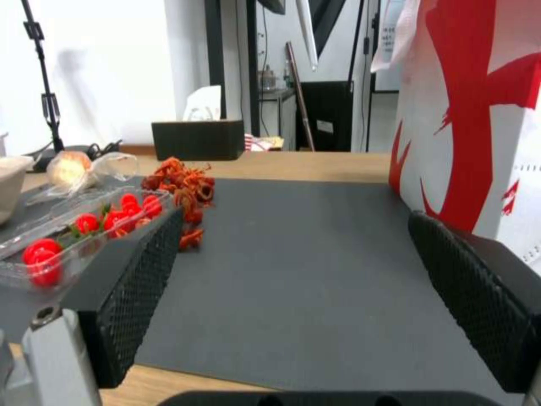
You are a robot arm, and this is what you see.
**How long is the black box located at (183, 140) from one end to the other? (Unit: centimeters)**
24.4

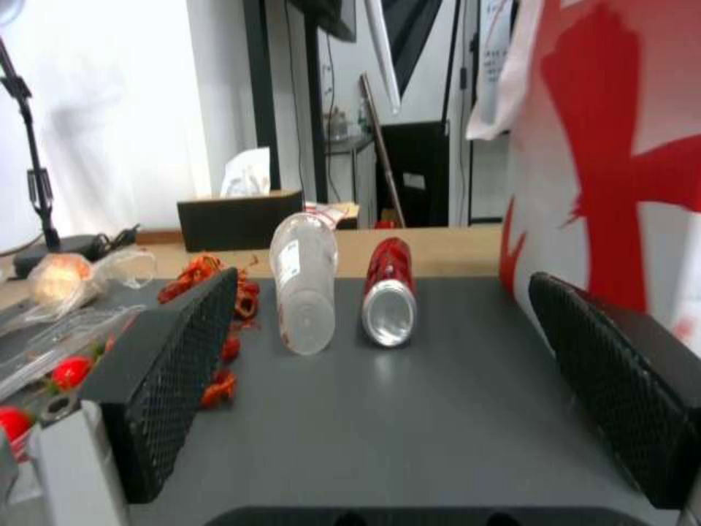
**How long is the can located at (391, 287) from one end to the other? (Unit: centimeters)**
12.8

